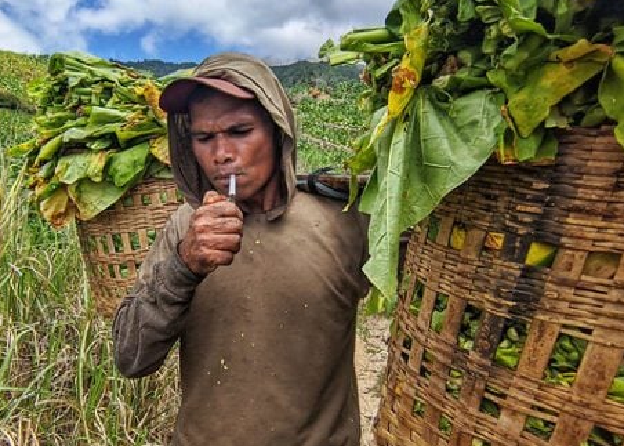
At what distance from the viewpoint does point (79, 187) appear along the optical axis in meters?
2.17

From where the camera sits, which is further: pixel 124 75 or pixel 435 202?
pixel 124 75

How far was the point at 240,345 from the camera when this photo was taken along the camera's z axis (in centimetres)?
149

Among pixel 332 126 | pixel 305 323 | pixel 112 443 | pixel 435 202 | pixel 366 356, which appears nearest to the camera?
pixel 435 202

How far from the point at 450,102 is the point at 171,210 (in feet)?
5.06

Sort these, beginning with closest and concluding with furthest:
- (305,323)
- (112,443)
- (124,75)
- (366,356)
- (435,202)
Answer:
(435,202), (305,323), (112,443), (124,75), (366,356)

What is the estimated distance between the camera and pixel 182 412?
156cm

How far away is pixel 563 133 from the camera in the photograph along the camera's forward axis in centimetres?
84

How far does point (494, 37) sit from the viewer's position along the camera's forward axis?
2.78ft

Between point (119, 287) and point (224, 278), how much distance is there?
945 mm

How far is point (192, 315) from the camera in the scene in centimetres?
152

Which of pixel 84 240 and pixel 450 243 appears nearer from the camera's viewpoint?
pixel 450 243

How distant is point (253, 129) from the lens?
1.51 meters

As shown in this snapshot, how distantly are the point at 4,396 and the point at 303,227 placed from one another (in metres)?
1.34

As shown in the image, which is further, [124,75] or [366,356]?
[366,356]

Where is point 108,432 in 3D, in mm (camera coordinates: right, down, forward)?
(-787, 812, 2086)

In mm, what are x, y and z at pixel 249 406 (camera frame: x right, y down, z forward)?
(-167, 484, 1468)

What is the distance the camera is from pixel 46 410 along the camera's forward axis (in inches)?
80.3

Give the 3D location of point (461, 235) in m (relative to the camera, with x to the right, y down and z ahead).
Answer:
(0.24, 0.02, 0.96)

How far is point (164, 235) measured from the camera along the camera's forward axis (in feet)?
5.41

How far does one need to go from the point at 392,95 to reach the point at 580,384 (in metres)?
0.50

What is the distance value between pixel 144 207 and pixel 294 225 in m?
0.90

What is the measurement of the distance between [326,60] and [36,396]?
5.28ft
